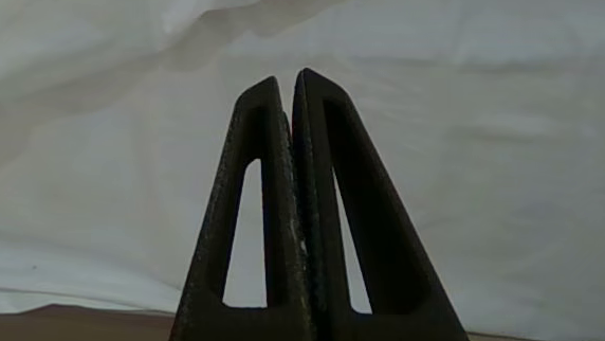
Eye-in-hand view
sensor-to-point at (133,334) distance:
63.8 cm
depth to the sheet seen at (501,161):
41.8 cm
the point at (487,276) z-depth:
46.5 cm
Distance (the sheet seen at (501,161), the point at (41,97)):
28.0 cm
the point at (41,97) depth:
41.4 cm
